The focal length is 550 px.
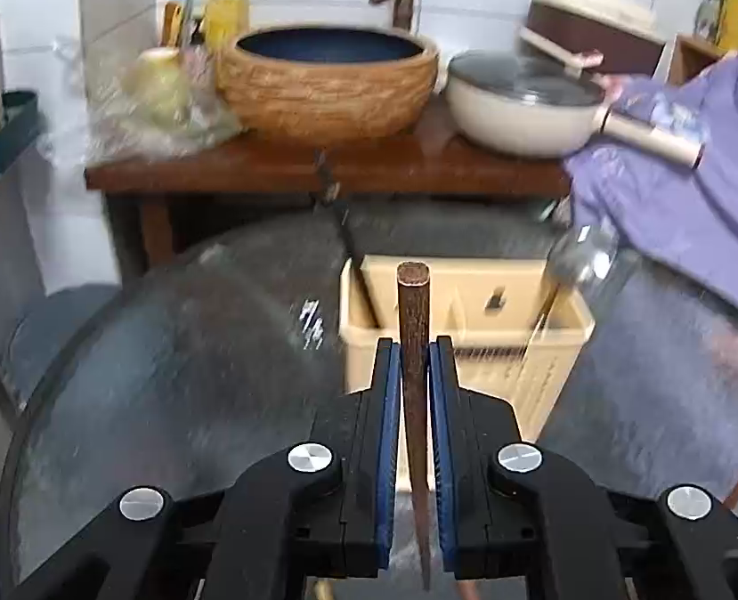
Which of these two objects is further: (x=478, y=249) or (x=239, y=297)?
(x=478, y=249)

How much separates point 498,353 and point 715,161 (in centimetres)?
74.3

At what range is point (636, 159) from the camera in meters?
0.825

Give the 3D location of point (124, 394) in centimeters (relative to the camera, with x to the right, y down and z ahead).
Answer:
(-21.3, 8.8, 44.1)

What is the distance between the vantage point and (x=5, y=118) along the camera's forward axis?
0.623 m

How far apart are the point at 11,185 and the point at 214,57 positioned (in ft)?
1.505

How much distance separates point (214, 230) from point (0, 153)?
451 millimetres

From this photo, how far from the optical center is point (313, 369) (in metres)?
0.487

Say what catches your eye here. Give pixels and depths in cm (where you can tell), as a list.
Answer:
- cream pan [522,112]: 79.1 cm
- round glass table [170,370]
- clear spoon [584,256]
- woven basin [328,81]: 74.9 cm
- brown wooden chopstick [412,326]: 11.9 cm
- cream utensil basket [535,361]: 30.8 cm

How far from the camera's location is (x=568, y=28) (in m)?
0.912

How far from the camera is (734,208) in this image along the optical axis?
0.749 meters

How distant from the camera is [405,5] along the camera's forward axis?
99.7 cm

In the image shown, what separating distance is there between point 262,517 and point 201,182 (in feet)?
2.614

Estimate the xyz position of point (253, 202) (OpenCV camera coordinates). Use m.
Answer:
(-0.214, -0.174, 0.980)

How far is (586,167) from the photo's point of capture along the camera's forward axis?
0.861 m

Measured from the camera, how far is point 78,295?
0.926 metres

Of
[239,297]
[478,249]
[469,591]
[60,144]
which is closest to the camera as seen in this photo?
[469,591]

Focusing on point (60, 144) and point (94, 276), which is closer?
point (60, 144)
